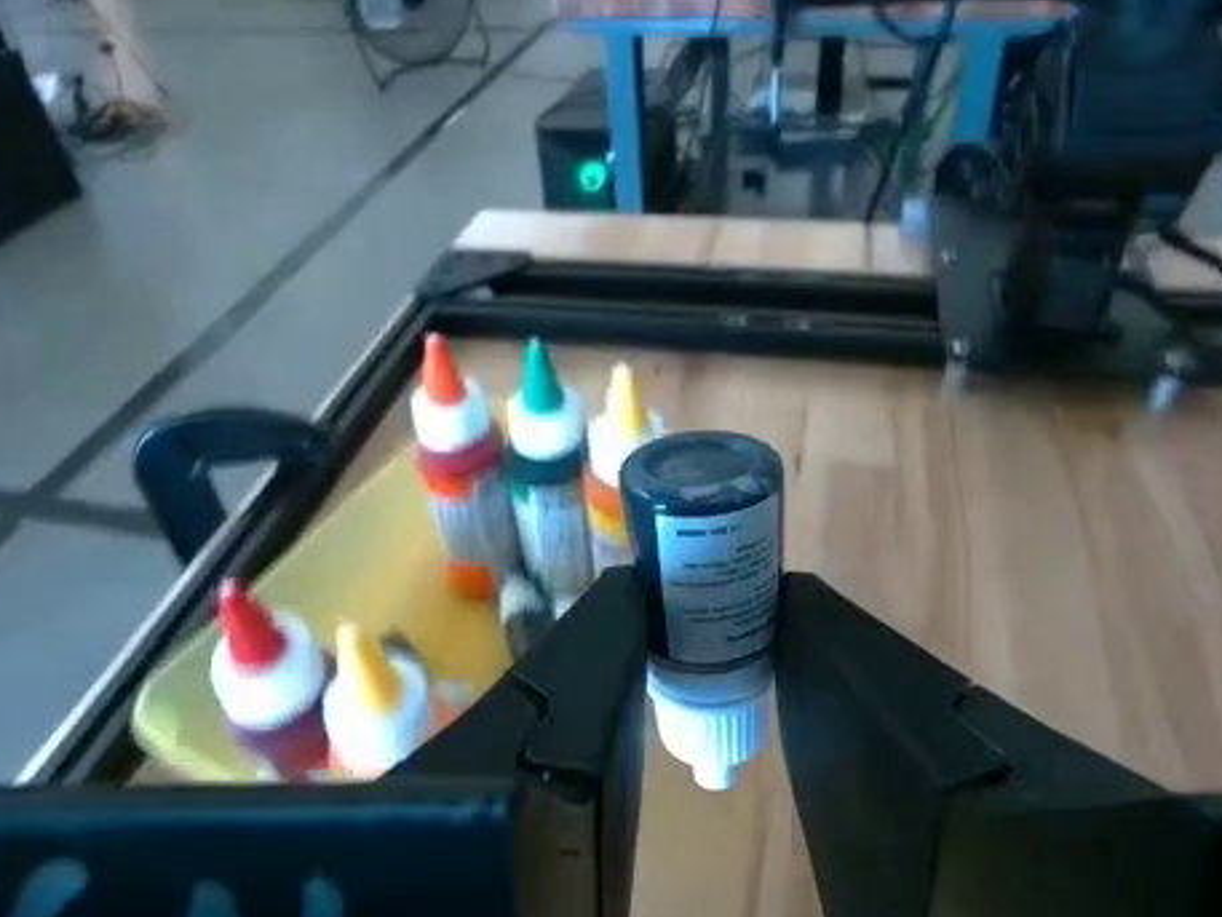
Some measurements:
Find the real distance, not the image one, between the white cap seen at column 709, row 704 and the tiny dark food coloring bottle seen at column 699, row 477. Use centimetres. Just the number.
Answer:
2.8
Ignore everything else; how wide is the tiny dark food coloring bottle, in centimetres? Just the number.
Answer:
1.7
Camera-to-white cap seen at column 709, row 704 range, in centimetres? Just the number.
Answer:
10.3
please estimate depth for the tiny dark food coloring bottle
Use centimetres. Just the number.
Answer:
9.7
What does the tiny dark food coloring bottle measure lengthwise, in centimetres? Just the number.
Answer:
2.7
